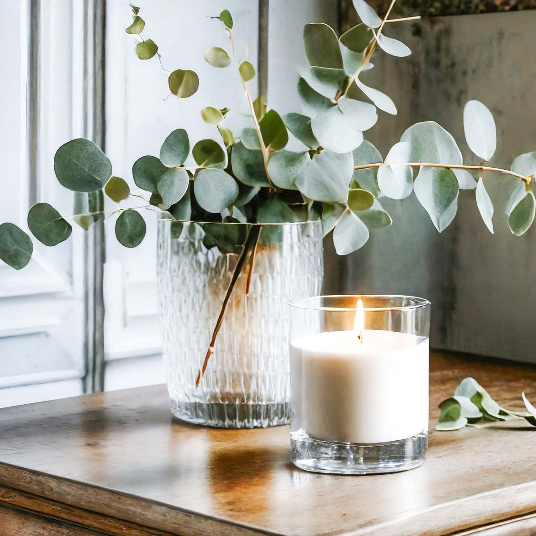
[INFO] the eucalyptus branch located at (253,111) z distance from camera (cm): 76.9
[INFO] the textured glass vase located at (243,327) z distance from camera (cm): 79.8
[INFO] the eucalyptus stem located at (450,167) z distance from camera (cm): 75.6
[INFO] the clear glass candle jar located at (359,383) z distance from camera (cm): 70.3
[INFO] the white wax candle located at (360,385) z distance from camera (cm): 70.3
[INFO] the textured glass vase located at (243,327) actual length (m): 0.134
